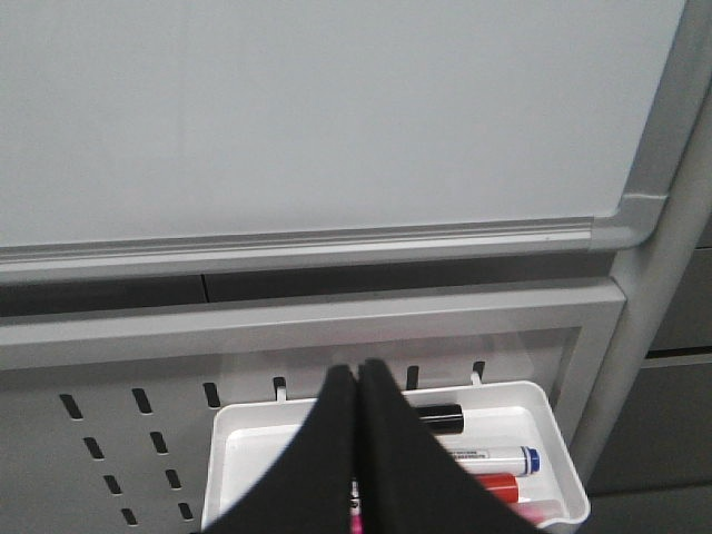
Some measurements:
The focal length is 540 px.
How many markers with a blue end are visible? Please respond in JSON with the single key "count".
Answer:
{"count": 1}
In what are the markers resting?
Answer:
In a white tray.
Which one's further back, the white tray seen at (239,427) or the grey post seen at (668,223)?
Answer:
the white tray
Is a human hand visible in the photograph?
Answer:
No, none is visible.
